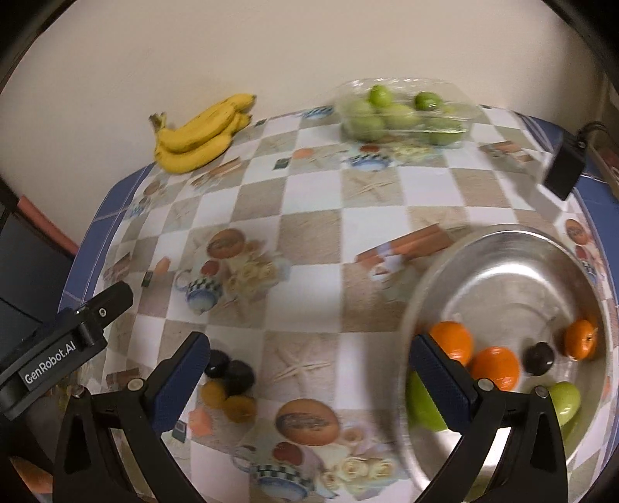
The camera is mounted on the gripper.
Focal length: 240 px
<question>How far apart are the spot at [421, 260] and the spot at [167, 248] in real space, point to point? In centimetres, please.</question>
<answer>31.2</answer>
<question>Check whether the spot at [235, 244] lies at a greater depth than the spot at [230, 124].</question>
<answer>no</answer>
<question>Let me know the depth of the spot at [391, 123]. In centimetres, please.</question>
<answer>24.2</answer>
